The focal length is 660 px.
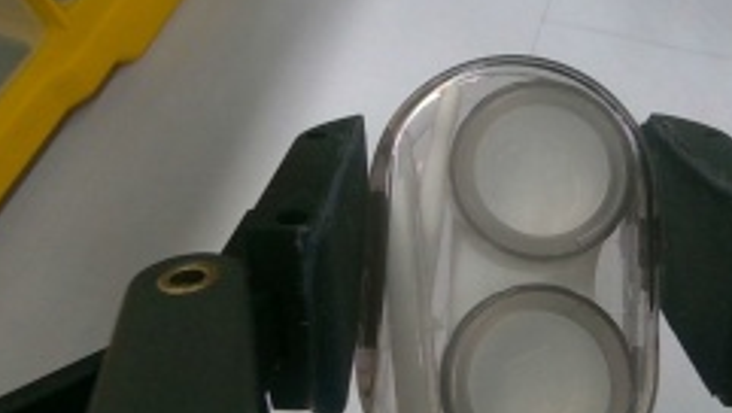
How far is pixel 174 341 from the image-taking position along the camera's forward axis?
0.070 m

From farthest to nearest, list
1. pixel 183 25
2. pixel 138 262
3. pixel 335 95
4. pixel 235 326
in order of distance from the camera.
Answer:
pixel 183 25
pixel 335 95
pixel 138 262
pixel 235 326

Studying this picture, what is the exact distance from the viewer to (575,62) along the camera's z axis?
23.3 cm

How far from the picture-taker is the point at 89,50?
0.245m

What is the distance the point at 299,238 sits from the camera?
8.0cm

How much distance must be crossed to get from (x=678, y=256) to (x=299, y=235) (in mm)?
55

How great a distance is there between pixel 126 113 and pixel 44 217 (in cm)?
4.6

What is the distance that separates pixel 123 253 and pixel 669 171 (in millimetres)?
179

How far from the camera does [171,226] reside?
0.739ft

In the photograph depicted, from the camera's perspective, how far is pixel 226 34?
266mm

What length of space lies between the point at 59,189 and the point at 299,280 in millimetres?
185

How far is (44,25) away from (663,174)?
0.216 meters

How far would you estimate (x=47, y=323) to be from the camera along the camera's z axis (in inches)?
8.45

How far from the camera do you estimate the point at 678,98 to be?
21.8cm

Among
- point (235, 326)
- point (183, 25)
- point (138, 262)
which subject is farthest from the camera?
point (183, 25)

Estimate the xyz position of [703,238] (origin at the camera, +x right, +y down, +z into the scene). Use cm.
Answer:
(4.6, 0.4, 8.5)

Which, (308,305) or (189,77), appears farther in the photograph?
(189,77)

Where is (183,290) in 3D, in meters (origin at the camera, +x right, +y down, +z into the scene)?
(-0.020, 0.010, 0.079)

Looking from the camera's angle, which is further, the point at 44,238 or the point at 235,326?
the point at 44,238

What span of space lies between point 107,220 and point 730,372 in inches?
7.89

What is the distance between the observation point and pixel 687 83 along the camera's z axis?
22.1cm

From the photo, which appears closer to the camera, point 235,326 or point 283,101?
point 235,326

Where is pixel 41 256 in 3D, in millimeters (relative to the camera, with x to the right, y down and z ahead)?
(-103, 16, 228)
